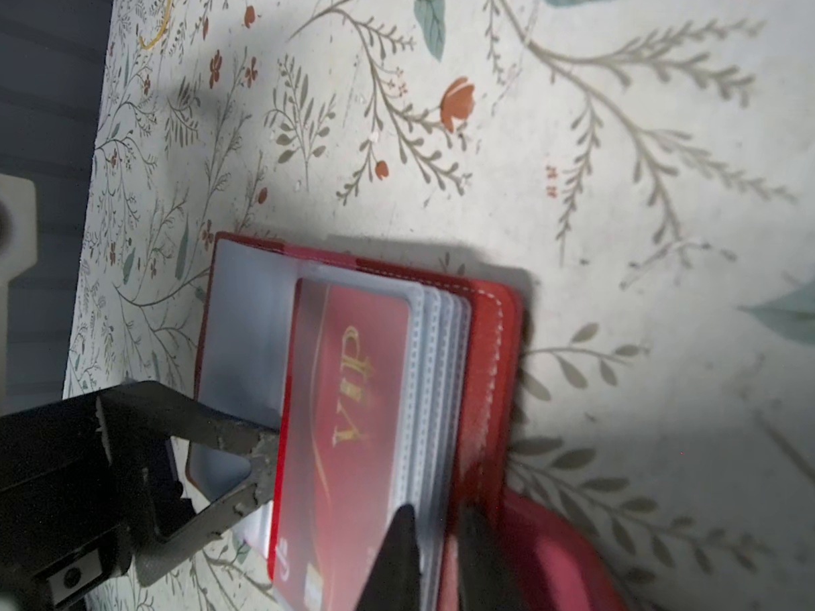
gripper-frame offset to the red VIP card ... left by 1.8 centimeters, then up by 3.3 centimeters, then forward by 2.2 centimeters
